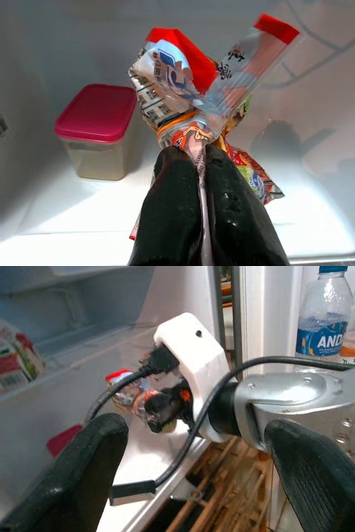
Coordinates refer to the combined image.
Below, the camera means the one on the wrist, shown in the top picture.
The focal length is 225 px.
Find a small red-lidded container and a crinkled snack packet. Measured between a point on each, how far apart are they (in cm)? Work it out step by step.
Small red-lidded container: at (100, 129), depth ≈ 19.1 cm
Crinkled snack packet: at (188, 83), depth ≈ 8.8 cm
Gap in the image plane ≈ 7.2 cm
Depth gap = 19.1 - 8.8 = 10.3 cm
Straight-line distance = sqrt(gap in the image plane^2 + depth gap^2) = sqrt(7.2^2 + 10.3^2) = 12.6 cm
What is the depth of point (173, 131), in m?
0.09
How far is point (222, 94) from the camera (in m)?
0.09
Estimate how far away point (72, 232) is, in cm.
18.8
